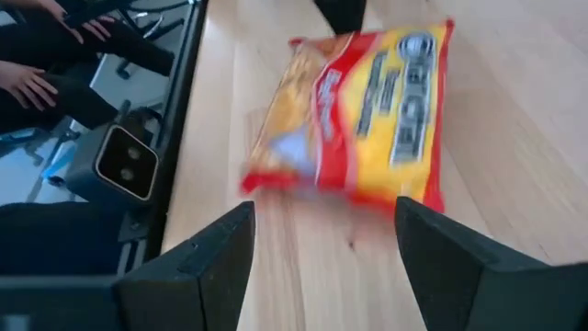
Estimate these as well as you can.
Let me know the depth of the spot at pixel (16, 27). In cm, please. 113
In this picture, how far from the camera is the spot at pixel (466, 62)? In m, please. 0.20
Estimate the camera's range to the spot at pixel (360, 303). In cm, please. 14
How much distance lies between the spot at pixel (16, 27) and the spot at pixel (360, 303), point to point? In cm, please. 158
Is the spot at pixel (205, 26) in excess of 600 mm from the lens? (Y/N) N
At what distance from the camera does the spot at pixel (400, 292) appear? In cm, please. 13
